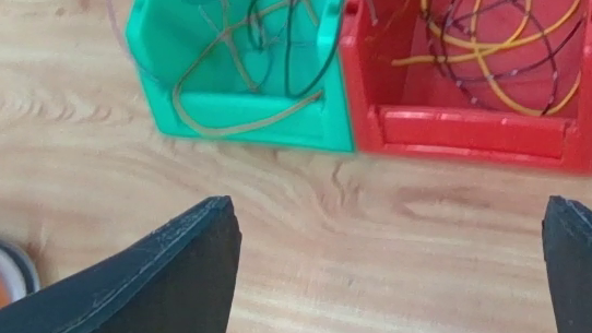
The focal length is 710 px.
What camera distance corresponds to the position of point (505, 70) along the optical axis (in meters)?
0.368

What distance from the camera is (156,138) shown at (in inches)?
17.85

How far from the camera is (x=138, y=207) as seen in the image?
1.457 ft

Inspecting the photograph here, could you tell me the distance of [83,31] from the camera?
1.653 ft

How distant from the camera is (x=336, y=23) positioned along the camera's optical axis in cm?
33.2

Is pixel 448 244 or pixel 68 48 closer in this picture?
pixel 448 244

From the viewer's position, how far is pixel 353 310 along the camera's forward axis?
0.371 meters

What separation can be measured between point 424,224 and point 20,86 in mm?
307

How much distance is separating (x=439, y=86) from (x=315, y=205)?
0.314ft

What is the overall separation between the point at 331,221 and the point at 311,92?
0.074 meters

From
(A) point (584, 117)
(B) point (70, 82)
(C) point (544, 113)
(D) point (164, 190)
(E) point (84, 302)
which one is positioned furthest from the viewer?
(B) point (70, 82)

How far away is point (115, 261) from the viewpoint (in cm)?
11.4

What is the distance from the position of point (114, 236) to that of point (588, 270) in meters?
0.371

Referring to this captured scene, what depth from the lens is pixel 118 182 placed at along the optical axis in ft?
1.493

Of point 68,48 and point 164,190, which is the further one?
point 68,48

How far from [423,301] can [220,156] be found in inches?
5.97

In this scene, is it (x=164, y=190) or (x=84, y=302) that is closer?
(x=84, y=302)

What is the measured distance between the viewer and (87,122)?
47.9 centimetres

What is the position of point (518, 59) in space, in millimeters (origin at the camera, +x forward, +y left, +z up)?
(367, -120, 58)

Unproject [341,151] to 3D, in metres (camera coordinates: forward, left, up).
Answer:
(0.367, -0.025, 0.008)

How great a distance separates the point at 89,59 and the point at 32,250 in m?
0.130

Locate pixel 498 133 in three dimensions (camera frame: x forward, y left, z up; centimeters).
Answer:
(32.2, -9.6, 1.5)

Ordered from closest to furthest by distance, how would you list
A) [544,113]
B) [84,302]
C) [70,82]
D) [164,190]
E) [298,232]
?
[84,302] → [544,113] → [298,232] → [164,190] → [70,82]
